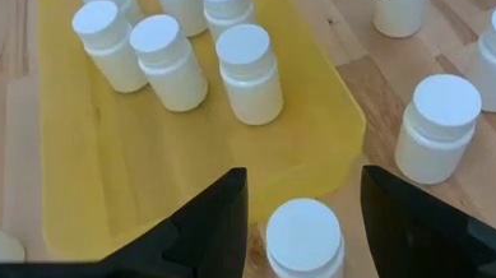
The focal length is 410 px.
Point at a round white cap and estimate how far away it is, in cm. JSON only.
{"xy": [302, 232], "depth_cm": 19.4}
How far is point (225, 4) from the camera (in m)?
0.297
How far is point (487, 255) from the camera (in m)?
0.060
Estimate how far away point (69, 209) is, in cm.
24.8
